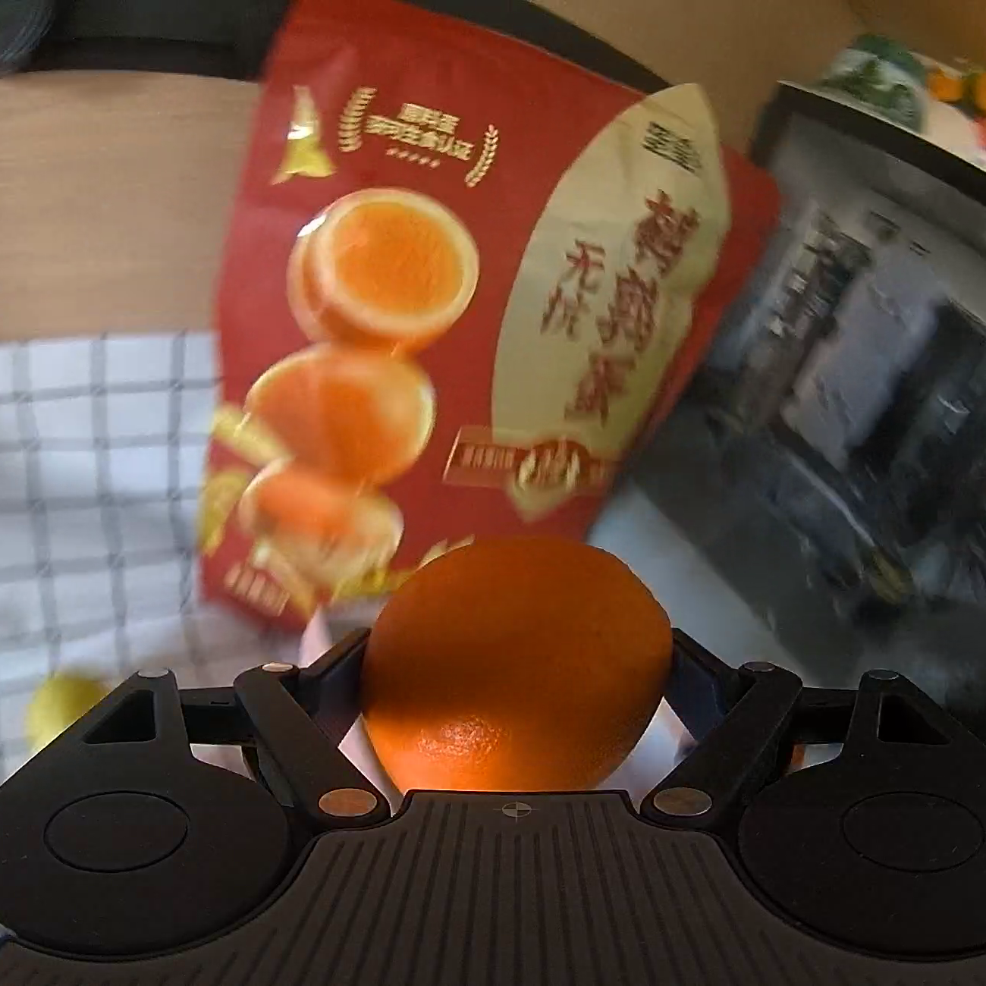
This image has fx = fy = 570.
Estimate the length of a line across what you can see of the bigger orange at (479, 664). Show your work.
Physical size ≈ 6.8 cm
Endpoints: (362, 664), (669, 664)
Size in the image = 669 - 362 = 307 px
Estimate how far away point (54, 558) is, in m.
0.235
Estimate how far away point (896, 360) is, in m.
0.249
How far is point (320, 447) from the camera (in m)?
0.253
